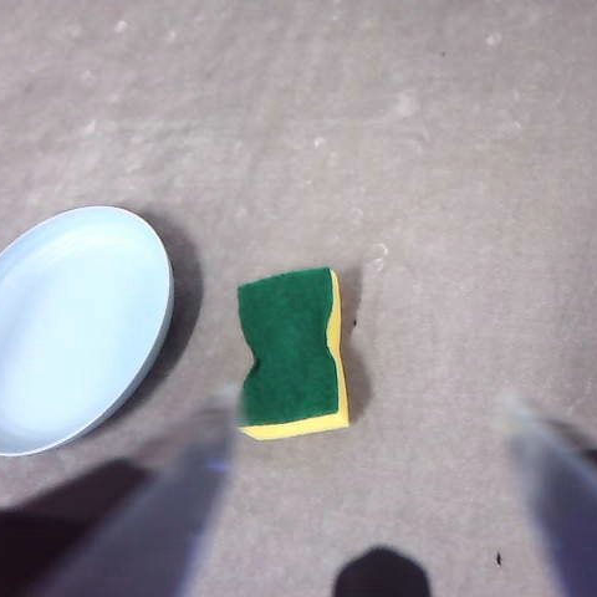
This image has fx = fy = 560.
[request] Should the operator aim the camera further left or right to push the plate at pixel <69, 311> out of the frame sooner?
[reply] right
[request] Coming at the sponge from the side nearest the gripper: is that from the left or right in the image?
[reply] right
[request] To grab the sponge, should the operator jog the gripper to the left or right, as seen in the camera image?
[reply] left
